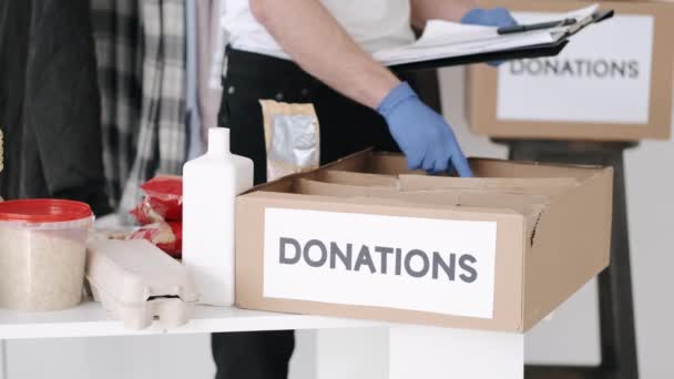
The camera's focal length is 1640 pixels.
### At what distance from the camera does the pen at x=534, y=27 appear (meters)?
2.316 meters

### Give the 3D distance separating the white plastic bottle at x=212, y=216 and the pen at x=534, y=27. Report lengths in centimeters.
60.4 centimeters

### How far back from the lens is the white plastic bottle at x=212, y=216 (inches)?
78.0 inches

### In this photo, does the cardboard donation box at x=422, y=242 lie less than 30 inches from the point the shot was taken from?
no

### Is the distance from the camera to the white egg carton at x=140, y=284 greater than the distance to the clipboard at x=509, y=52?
no

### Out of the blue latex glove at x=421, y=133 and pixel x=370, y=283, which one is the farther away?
the blue latex glove at x=421, y=133

